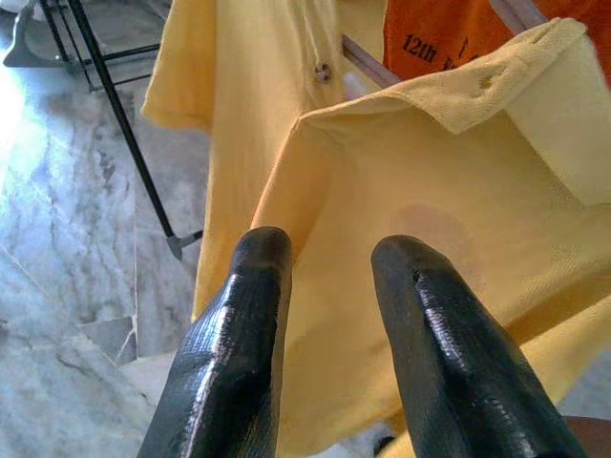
the spot at pixel (21, 112) z distance from camera = 111.7 cm
the spot at pixel (421, 271) depth estimate = 7.4 cm
measured depth of the spot at pixel (40, 337) = 76.9 cm
the spot at pixel (53, 281) depth value = 83.9 cm
which farther the spot at pixel (101, 407) or the spot at pixel (64, 123) = the spot at pixel (64, 123)
the spot at pixel (168, 340) camera distance = 79.7 cm
